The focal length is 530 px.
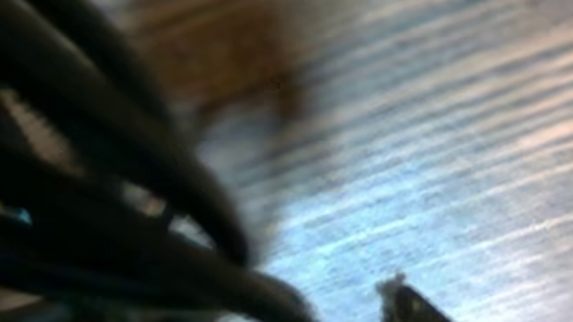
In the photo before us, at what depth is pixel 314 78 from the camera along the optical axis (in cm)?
10.8

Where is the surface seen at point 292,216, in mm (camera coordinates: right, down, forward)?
(1, 12, 121)

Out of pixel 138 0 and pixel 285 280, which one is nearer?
pixel 138 0

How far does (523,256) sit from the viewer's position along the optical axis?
0.13 metres

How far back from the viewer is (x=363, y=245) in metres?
0.12

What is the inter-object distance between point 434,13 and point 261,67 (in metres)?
0.04

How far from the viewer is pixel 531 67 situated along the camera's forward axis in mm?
111

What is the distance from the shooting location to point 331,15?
0.10m

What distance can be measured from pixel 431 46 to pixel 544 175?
0.138 feet

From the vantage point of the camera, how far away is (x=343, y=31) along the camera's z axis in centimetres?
10.5

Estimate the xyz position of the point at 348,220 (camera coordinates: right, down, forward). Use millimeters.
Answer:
(14, 14, 122)

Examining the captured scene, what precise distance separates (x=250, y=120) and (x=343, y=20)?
2.8 cm

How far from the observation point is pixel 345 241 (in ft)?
0.41

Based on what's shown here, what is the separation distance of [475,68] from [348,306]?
6.4cm

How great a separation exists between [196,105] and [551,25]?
0.07m

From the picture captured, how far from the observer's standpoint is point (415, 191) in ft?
0.40

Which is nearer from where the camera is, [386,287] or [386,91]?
[386,91]

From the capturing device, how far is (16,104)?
9.9cm

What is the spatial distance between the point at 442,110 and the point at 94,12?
0.244 ft

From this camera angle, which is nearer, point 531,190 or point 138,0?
point 138,0

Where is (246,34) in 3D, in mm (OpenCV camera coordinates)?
(-8, -25, 103)
